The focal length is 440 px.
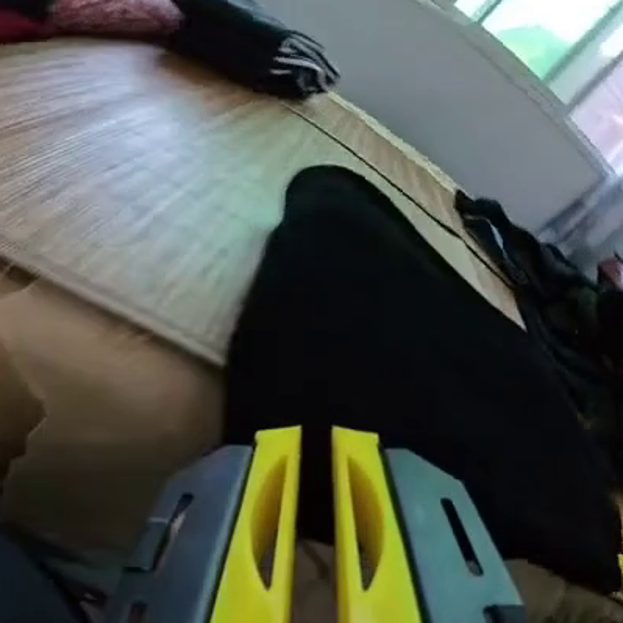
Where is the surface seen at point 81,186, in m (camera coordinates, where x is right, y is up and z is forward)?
(-0.201, 0.122, 0.366)

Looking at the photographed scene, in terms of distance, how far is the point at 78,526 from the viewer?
11.34 inches

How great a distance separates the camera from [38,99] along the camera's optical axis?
0.460 m

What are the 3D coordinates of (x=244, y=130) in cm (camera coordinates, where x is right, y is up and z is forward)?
(-11.3, 31.8, 74.6)

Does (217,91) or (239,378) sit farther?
(217,91)

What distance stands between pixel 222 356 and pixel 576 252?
366.8cm

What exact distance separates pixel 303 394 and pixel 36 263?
201 mm

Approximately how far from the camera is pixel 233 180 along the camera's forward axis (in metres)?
0.555

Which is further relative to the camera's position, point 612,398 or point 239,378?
point 612,398

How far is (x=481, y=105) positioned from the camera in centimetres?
291.4

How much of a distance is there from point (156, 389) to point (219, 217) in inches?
9.19

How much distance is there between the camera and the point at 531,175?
3101 mm

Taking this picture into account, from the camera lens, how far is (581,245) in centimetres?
318.4

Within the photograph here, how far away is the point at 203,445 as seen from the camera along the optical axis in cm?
28.8

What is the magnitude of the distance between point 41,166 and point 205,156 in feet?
0.789

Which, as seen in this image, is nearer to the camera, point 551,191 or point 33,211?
point 33,211

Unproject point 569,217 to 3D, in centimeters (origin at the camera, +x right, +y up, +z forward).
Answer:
(199.1, 84.9, 316.9)

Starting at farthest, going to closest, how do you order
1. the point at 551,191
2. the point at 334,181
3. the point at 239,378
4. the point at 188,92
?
the point at 551,191 > the point at 188,92 > the point at 334,181 > the point at 239,378

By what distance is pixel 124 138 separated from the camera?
0.485m

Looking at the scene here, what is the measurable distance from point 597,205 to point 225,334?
364.5cm

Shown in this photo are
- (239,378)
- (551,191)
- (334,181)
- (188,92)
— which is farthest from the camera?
(551,191)

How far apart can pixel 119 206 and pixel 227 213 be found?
129mm

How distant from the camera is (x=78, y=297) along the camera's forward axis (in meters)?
0.271
